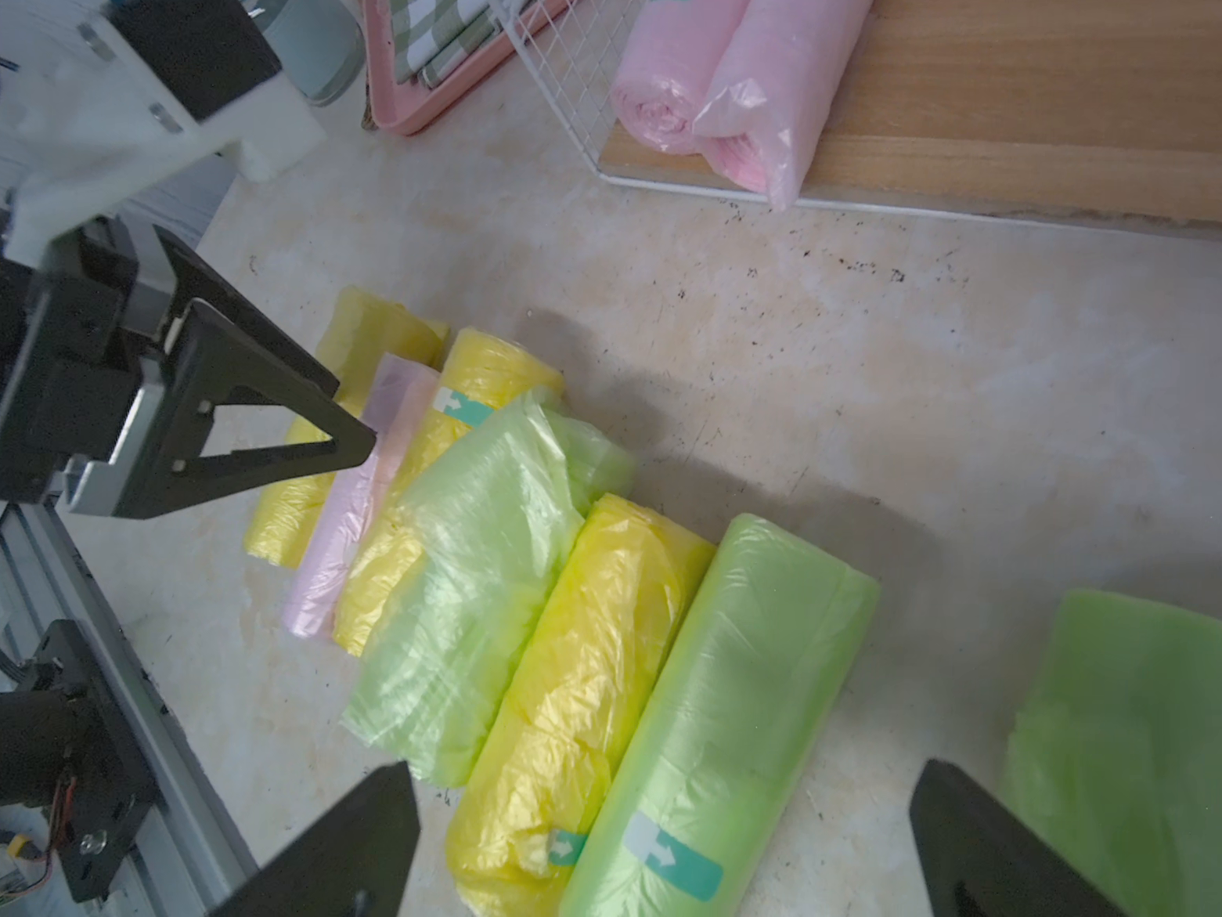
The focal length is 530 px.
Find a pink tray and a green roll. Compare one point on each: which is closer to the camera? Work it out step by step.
Pink tray: pixel (405, 106), depth: about 37.7 cm
Green roll: pixel (780, 615), depth: about 15.0 cm
Compare the depths: 15.0 < 37.7
Answer: green roll
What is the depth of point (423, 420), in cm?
22.8
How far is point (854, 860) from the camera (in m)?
0.163
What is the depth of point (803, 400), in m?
0.206
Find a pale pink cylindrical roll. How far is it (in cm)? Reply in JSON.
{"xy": [405, 386], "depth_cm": 24.1}
